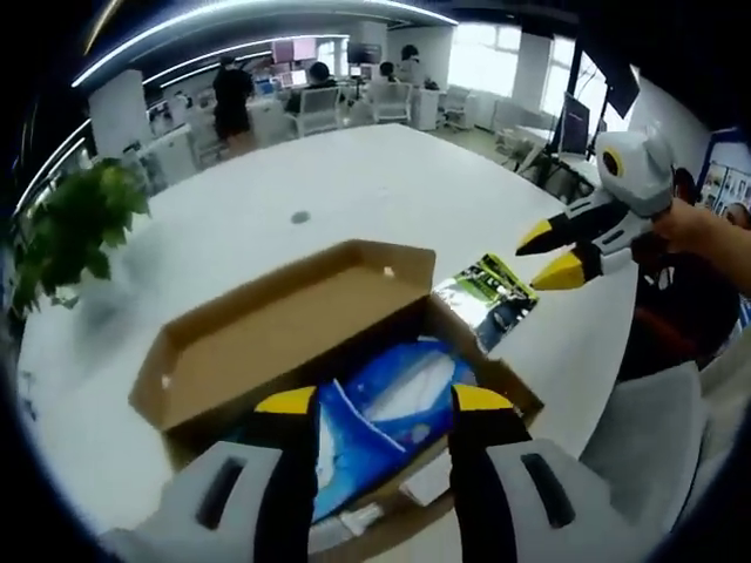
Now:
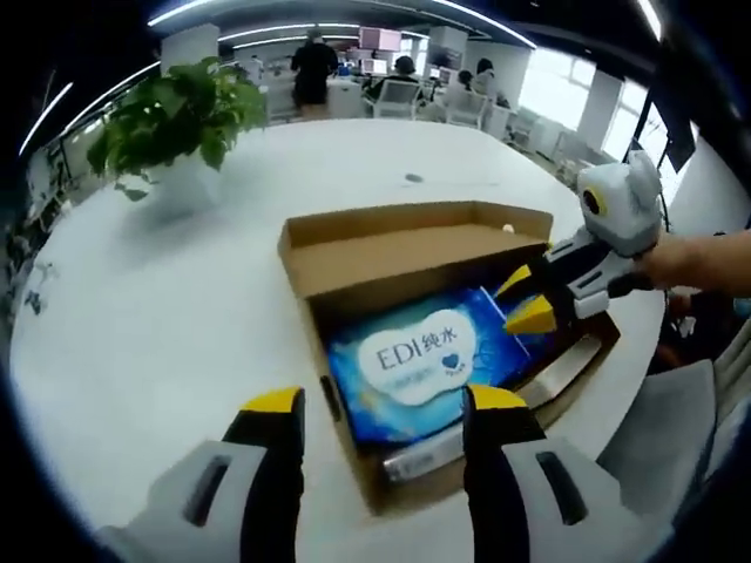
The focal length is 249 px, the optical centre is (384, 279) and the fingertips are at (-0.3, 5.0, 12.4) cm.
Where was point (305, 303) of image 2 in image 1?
[165, 436]
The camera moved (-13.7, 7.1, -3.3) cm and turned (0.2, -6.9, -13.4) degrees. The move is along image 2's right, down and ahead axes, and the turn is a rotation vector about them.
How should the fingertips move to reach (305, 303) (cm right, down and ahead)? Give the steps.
In image 1: (165, 436)
Lens distortion: too large to triangulate
Depth ~ 17.0 cm
Right of the camera ~ -5.6 cm
Down from the camera ~ 1.7 cm
From the fingertips = (right, down, depth) - fingertips = (-5.6, 1.7, 17.0) - (-0.3, 5.0, 12.4) = (-5.3, -3.3, 4.6) cm
Between the fingers? no
